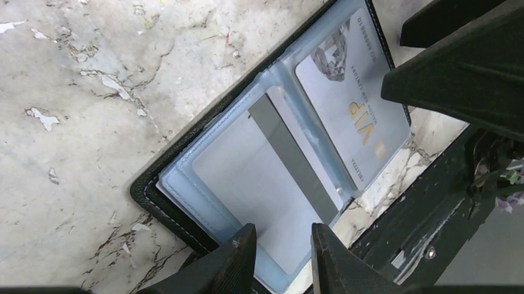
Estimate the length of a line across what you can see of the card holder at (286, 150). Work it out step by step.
True size ≈ 14.7 cm
Opposite edges: (197, 251), (380, 31)
Apparent size = √((380 − 197)² + (251 − 31)²) = 286 px
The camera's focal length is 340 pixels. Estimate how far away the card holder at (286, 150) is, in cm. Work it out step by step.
Distance = focal length × true size ÷ apparent size = 340 × 14.7 ÷ 286 = 17.5 cm
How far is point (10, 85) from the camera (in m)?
0.100
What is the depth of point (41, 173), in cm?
11.0
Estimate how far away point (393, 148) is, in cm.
21.3
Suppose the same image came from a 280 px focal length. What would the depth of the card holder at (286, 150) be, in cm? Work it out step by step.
Distance = focal length × true size ÷ apparent size = 280 × 14.7 ÷ 286 = 14.4 cm
